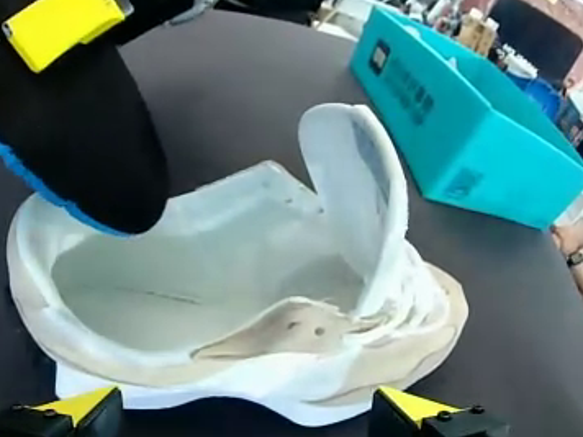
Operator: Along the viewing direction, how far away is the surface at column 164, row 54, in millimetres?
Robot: The depth of the surface at column 164, row 54 is 466 mm.
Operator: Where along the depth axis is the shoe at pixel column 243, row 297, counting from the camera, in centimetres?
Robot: From the viewpoint of this photo, the shoe at pixel column 243, row 297 is 17.7 cm away.
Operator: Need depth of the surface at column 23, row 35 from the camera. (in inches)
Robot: Along the camera's viewing axis, the surface at column 23, row 35 is 2.6 in out.
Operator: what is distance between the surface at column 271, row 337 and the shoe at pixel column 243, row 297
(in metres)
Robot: The real-world distance between the surface at column 271, row 337 and the shoe at pixel column 243, row 297 is approximately 0.062 m.
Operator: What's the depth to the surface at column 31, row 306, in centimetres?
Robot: The surface at column 31, row 306 is at a depth of 9.8 cm.
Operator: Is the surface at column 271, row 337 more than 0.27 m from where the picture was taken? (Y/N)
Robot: N
